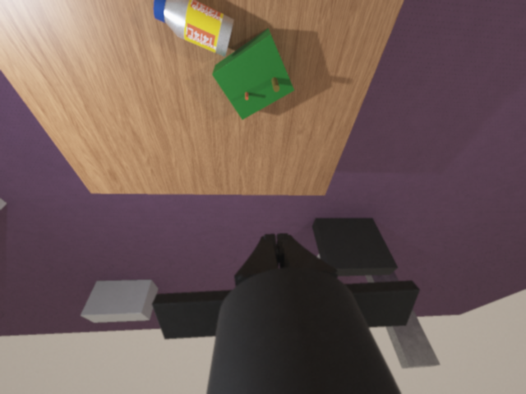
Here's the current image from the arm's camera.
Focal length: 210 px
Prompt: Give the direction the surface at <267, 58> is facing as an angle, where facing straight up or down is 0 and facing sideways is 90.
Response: 0 deg.

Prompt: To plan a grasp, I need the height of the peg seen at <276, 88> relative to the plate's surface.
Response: 4 centimetres.

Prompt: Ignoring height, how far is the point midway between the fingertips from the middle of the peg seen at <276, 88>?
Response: 3 centimetres.

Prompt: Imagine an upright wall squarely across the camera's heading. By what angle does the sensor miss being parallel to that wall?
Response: 43 deg.

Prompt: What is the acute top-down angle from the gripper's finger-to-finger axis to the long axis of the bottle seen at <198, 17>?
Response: 23 deg.

